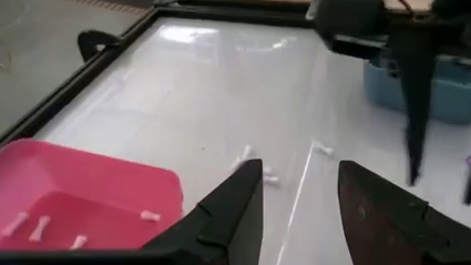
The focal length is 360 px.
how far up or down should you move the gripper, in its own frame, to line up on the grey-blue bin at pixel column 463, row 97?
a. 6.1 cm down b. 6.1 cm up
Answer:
a
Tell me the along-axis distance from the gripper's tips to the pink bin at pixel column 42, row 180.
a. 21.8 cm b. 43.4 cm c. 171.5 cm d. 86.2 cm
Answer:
a
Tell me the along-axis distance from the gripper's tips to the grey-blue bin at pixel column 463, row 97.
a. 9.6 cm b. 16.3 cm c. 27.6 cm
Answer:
c
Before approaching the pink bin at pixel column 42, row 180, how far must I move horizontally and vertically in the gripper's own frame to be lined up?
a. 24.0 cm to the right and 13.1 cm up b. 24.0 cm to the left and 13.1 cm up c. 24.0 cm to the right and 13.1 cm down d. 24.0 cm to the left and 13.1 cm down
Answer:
d
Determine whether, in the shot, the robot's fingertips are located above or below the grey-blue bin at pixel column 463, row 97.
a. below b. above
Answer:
a
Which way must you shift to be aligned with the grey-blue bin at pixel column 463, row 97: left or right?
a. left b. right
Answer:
b
